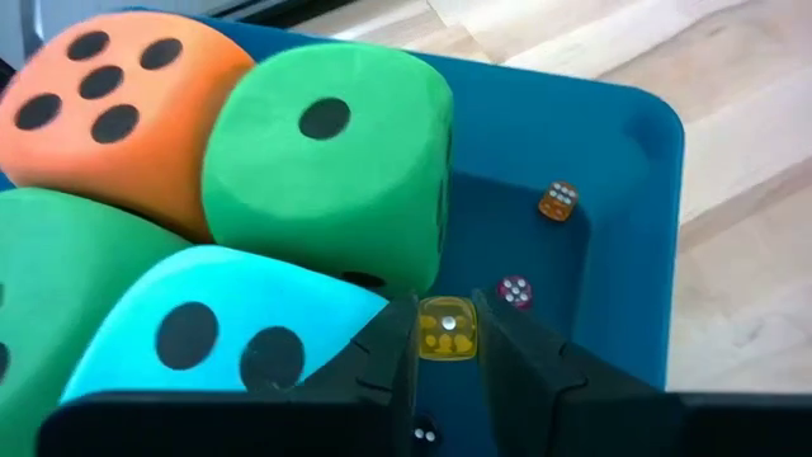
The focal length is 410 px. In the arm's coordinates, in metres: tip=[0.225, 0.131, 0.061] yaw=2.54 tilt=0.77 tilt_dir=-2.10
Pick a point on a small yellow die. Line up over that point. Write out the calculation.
Small yellow die: pixel (445, 329)
Spot straight below the gripper: (447, 303)
Error right in the picture ≈ -0.001 m
Error up in the picture ≈ -0.009 m
Picture right, in the arm's axes = (cos(yaw), sin(yaw)) = (cos(2.54), sin(2.54)) = (-0.824, 0.566)
Picture up, in the arm's axes = (-sin(yaw), cos(yaw)) = (-0.566, -0.824)
Move = error right * picture right + error up * picture up = -0.001 * (-0.824, 0.566) + (-0.009) * (-0.566, -0.824) = (0.006, 0.007) m
Goal = tip + move = (0.225, 0.131) + (0.006, 0.007) = (0.231, 0.138) m
Length of the move = sqrt(0.006^2 + 0.007^2) = 0.009 m
Lined up before moving (within 0.02 m)? 0.009 < 0.02, so yes
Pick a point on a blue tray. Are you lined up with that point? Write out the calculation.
Blue tray: pixel (633, 191)
Spot straight below the gripper: (447, 303)
Error right in the picture ≈ 0.078 m
Error up in the picture ≈ 0.055 m
Picture right, in the arm's axes = (cos(yaw), sin(yaw)) = (cos(2.54), sin(2.54)) = (-0.824, 0.566)
Picture up, in the arm's axes = (-sin(yaw), cos(yaw)) = (-0.566, -0.824)
Move = error right * picture right + error up * picture up = 0.078 * (-0.824, 0.566) + 0.055 * (-0.566, -0.824) = (-0.095, -0.001) m
Goal = tip + move = (0.225, 0.131) + (-0.095, -0.001) = (0.130, 0.130) m
Length of the move = sqrt((-0.095)^2 + (-0.001)^2) = 0.095 m
Lined up (within 0.02 m)? 0.095 >= 0.02, so no
